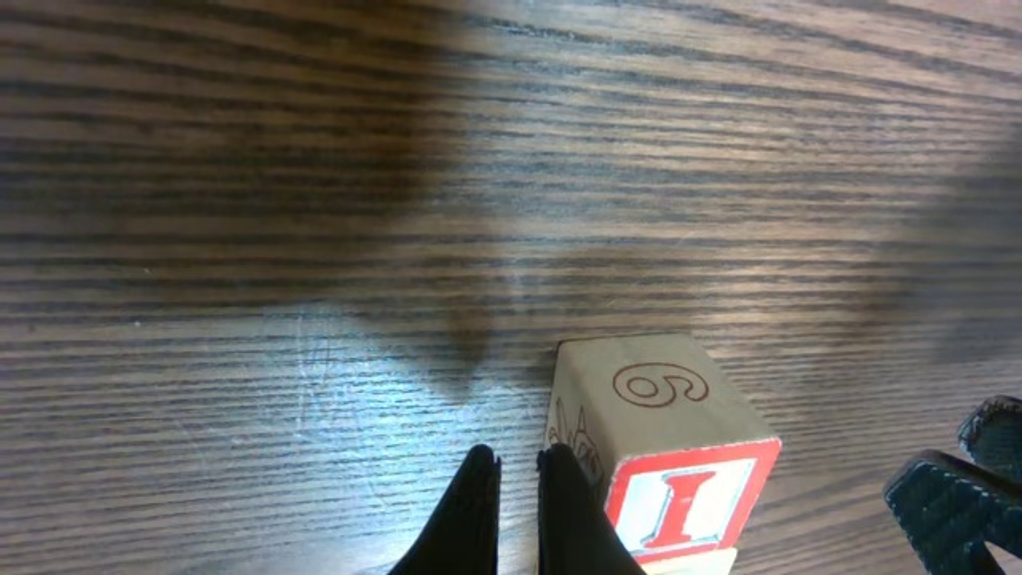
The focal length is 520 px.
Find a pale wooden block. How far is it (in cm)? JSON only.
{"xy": [676, 446], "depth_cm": 8.1}
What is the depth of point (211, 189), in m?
0.075
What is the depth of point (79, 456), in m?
0.093
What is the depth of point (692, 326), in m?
0.109
